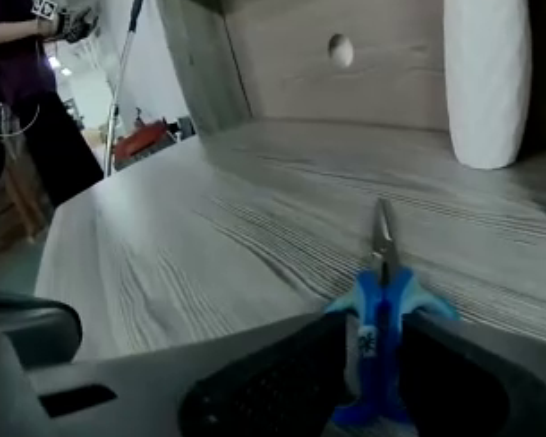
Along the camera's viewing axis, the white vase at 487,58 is 5.2 in out.
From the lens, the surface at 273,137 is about 17.1 in away.
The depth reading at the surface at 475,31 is 5.0 in.
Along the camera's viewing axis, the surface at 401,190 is 7.8 in out.
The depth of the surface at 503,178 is 6.3 in.
